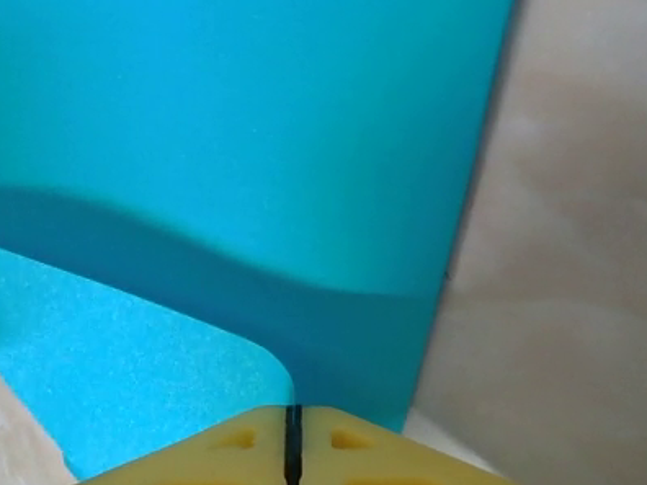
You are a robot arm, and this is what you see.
How far is the paper seen at x=213, y=43 in front of your fingers, counting only the direction they point? (in centimetres) Roughly is fine. Answer: 5
In the wrist view, how should the gripper be shifted to sit in line with the paper seen at x=213, y=43? (in centimetres) Roughly is fine. Use signs: + is right and up. Answer: (-1, +5)
